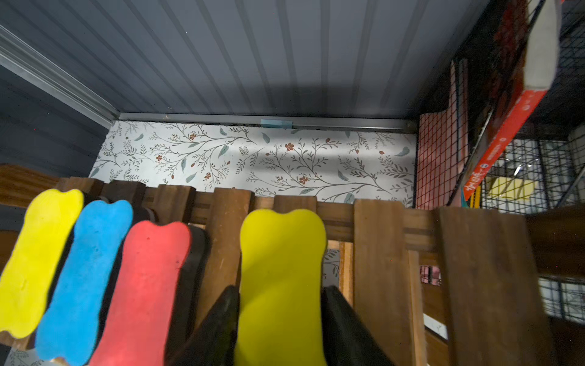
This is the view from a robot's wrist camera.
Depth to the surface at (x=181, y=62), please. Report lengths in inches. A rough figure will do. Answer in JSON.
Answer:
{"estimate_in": 15}
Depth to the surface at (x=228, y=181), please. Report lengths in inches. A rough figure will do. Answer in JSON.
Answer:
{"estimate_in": 18}
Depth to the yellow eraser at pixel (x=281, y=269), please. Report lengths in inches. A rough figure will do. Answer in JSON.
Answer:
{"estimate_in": 3}
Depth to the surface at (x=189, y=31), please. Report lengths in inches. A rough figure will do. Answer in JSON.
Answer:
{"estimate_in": 12}
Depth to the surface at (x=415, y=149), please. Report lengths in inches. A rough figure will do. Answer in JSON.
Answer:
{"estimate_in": 15}
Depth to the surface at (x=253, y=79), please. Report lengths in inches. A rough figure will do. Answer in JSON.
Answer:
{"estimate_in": 15}
